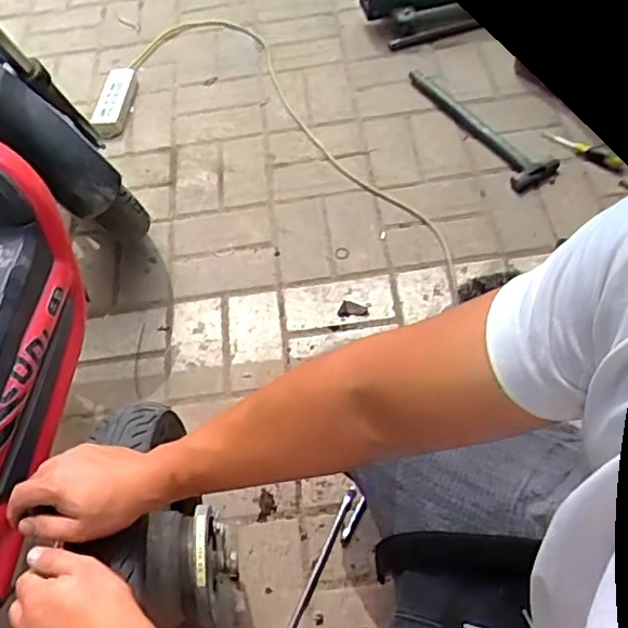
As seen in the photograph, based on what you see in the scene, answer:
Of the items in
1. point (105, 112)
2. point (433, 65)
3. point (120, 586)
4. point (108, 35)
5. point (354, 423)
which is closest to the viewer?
point (354, 423)

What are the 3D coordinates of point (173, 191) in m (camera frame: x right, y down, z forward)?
(-0.272, -0.238, 1.232)

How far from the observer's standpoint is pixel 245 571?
2.806 feet

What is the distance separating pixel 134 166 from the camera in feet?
4.184

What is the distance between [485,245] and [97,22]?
1134mm

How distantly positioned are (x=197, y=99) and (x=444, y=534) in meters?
1.066

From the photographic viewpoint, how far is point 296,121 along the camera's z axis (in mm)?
1233

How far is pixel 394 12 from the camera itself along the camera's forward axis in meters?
1.119

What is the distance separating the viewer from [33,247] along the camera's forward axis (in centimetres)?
75.3

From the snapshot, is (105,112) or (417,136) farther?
(105,112)

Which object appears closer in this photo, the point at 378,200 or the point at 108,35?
the point at 378,200

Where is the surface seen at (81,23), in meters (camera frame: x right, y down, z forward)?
(-0.569, -0.712, 1.558)

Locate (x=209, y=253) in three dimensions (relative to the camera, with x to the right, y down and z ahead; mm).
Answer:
(-187, -107, 1137)

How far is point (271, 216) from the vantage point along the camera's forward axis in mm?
1145

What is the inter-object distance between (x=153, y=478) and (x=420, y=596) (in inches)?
9.71

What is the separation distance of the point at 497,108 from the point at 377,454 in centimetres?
83.6

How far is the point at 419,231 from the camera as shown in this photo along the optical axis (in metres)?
1.073

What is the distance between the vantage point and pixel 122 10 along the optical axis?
1.548m

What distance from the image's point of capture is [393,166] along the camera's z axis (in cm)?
112.2

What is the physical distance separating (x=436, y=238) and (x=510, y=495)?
23.19 inches

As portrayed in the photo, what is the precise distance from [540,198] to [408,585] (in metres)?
0.718

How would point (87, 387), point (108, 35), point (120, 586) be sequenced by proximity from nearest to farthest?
1. point (120, 586)
2. point (87, 387)
3. point (108, 35)

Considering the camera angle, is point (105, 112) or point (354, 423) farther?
point (105, 112)
